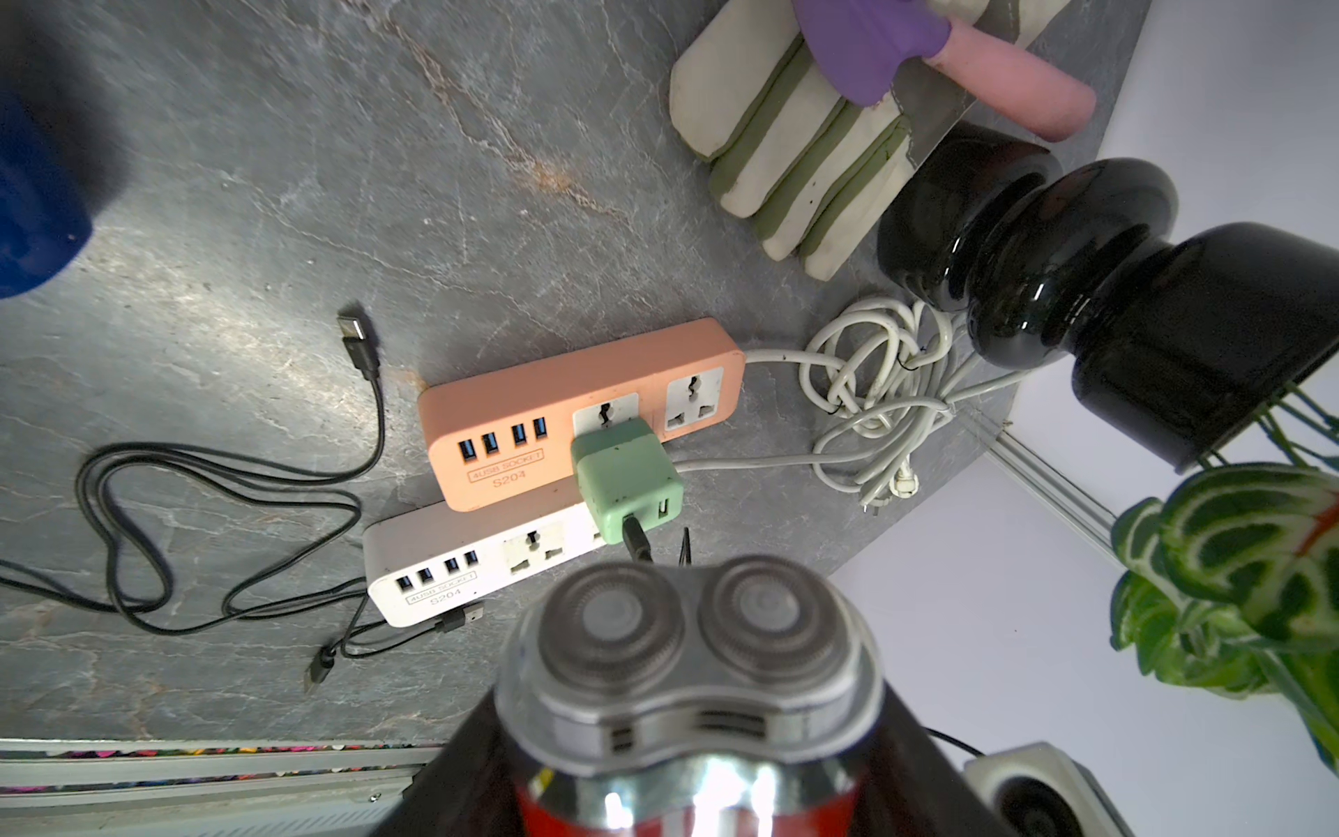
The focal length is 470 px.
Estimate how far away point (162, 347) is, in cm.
15.3
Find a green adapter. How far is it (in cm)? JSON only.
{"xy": [630, 483], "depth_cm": 20.8}
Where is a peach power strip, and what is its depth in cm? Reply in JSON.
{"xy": [504, 423], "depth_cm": 20.0}
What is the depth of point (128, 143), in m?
0.12
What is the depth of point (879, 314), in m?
0.30
